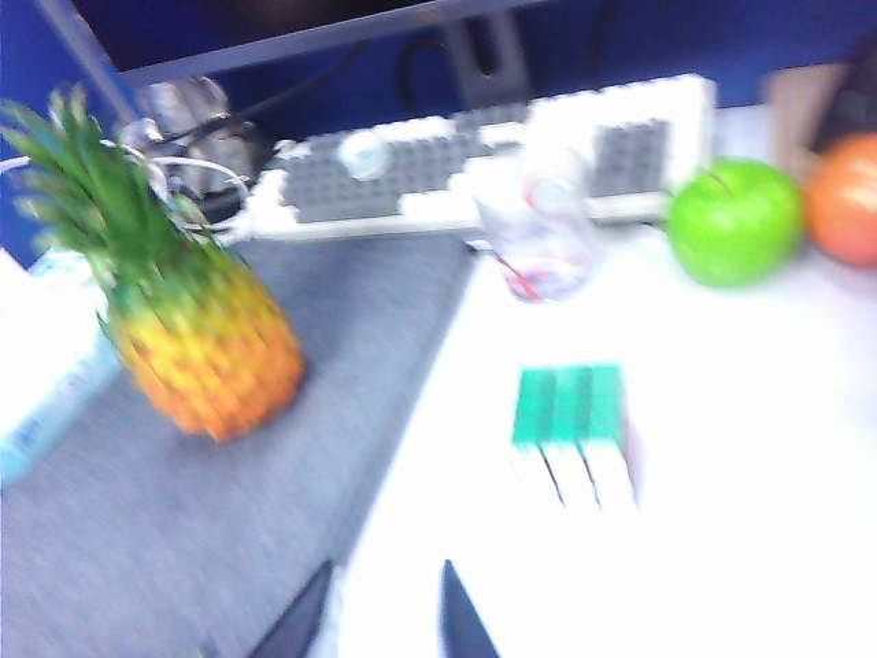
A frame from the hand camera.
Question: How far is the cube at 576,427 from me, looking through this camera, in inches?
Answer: 12.1 inches.

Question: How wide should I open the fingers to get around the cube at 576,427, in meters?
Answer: 0.053 meters.

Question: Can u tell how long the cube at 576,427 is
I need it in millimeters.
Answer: 75 millimeters.

